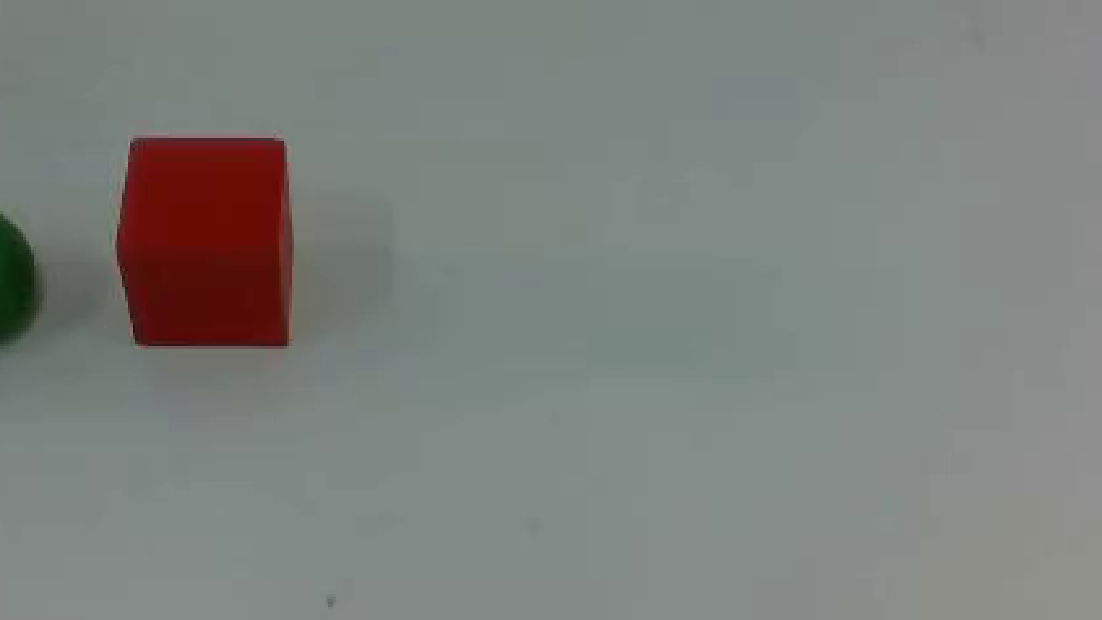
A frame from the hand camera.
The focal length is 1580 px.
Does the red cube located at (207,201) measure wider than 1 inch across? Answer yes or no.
Yes.
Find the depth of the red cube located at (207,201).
47.0 centimeters.
